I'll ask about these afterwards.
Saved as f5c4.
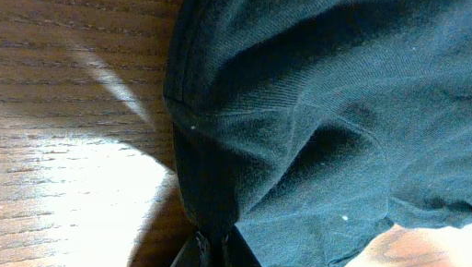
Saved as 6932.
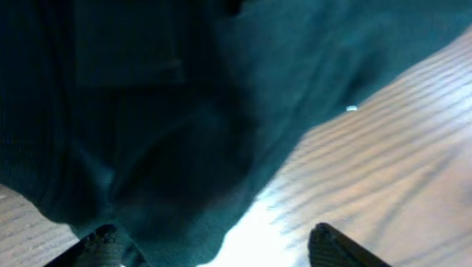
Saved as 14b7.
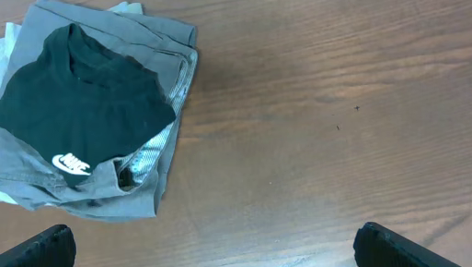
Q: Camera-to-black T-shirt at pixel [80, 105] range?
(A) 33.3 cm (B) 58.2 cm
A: A
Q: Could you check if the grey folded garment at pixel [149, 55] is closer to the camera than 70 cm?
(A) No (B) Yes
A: B
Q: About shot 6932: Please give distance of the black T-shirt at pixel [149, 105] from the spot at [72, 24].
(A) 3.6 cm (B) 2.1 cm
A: A
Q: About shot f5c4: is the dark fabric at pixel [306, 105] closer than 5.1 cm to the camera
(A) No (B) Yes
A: A
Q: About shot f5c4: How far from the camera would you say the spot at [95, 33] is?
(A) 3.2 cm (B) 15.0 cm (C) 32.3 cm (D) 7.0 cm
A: D
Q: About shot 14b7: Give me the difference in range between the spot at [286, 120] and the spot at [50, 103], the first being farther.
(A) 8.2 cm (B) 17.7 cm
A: A
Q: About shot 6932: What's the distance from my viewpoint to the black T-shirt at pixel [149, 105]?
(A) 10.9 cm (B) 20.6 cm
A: A
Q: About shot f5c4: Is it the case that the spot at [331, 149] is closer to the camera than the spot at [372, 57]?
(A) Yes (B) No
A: B
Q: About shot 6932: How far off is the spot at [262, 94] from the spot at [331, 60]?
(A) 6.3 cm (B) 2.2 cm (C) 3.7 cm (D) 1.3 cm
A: C
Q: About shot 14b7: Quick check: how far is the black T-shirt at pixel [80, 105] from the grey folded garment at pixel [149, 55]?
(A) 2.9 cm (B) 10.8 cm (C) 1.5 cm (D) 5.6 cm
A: B
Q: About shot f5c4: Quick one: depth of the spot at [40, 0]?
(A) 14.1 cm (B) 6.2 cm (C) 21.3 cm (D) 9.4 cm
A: B
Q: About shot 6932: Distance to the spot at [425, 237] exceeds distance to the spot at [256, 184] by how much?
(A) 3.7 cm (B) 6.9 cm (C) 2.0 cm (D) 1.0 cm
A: B
